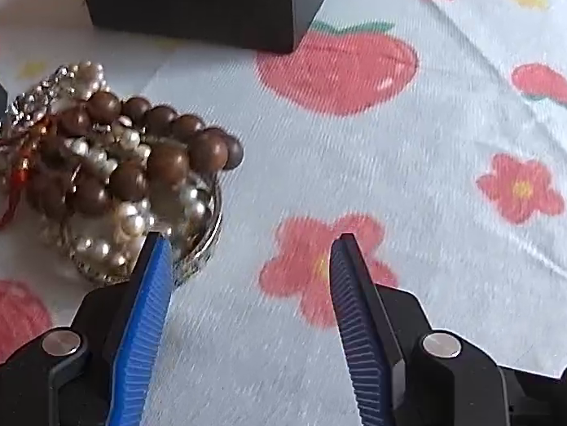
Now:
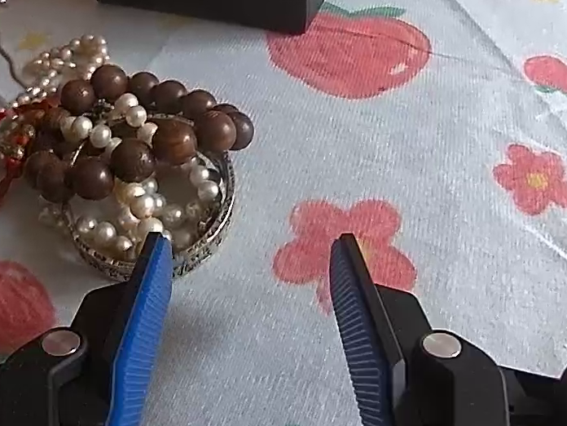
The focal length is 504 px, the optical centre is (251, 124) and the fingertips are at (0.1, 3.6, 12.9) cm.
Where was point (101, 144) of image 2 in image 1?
[96, 166]
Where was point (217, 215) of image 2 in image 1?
[205, 231]
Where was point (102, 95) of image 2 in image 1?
[97, 121]
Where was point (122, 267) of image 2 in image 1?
[117, 278]
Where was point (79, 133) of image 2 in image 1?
[76, 156]
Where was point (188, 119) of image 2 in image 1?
[180, 141]
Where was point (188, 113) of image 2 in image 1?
[179, 136]
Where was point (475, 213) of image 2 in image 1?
[458, 224]
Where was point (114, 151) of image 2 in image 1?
[111, 172]
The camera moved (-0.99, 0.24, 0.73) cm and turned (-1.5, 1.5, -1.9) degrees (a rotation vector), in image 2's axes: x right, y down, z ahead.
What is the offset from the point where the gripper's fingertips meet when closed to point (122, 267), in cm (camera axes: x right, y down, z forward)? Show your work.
Match in image 1: (117, 278)
Lens distortion: too large to triangulate
Depth: about 13.9 cm
Right of the camera: about -3.7 cm
Down from the camera: about 4.2 cm
Offset = (right, down, depth) - fingertips = (-3.7, 4.2, 13.9) - (0.1, 3.6, 12.9) = (-3.8, 0.6, 1.0) cm
Between the fingers? maybe
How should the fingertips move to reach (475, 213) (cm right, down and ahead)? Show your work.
Match in image 1: (458, 224)
Lens distortion: too large to triangulate
Depth: about 15.8 cm
Right of the camera: about 7.7 cm
Down from the camera: about 3.0 cm
Offset = (right, down, depth) - fingertips = (7.7, 3.0, 15.8) - (0.1, 3.6, 12.9) = (7.6, -0.6, 2.9) cm
Between the fingers? no
